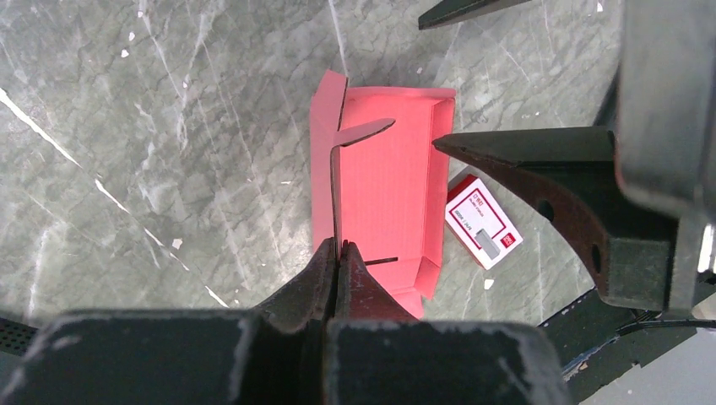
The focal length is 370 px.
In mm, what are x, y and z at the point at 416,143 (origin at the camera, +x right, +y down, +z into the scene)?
(40, -42, 247)

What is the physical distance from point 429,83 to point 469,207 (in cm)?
9.2

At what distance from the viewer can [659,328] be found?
0.35m

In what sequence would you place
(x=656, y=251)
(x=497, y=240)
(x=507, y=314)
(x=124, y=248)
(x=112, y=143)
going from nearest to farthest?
1. (x=656, y=251)
2. (x=112, y=143)
3. (x=124, y=248)
4. (x=497, y=240)
5. (x=507, y=314)

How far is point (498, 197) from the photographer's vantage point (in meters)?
0.28

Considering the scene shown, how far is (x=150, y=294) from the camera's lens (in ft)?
0.85

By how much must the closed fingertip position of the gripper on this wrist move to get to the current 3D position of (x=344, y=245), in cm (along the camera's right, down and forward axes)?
(0.2, -0.2, -1.4)

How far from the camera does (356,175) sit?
245 mm

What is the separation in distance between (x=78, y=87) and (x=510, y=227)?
30.0cm

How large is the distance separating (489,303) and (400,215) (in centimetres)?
12.4

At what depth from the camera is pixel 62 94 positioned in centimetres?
21.2

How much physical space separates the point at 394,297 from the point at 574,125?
0.19m

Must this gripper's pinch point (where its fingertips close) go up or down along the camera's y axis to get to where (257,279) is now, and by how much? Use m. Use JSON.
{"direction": "down", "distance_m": 0.038}

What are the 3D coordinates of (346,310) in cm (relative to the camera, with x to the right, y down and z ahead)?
(-0.2, 2.3, 7.9)

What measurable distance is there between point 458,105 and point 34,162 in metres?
0.27

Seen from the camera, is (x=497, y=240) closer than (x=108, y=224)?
No

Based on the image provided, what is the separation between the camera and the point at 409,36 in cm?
23.5

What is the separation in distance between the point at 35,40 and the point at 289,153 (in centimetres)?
15.2

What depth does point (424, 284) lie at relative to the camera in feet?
0.92

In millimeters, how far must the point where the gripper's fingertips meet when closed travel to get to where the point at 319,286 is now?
56

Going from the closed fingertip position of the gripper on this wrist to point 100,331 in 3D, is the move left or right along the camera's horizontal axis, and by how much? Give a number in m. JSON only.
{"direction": "left", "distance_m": 0.017}

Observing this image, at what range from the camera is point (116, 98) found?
0.22m

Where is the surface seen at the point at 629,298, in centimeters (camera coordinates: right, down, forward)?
(7.0, 2.4, 9.3)

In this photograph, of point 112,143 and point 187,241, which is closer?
point 112,143

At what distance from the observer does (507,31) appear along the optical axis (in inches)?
9.62

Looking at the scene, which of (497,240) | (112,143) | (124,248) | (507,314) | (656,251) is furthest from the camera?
(507,314)

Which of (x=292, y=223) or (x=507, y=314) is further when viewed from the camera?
(x=507, y=314)
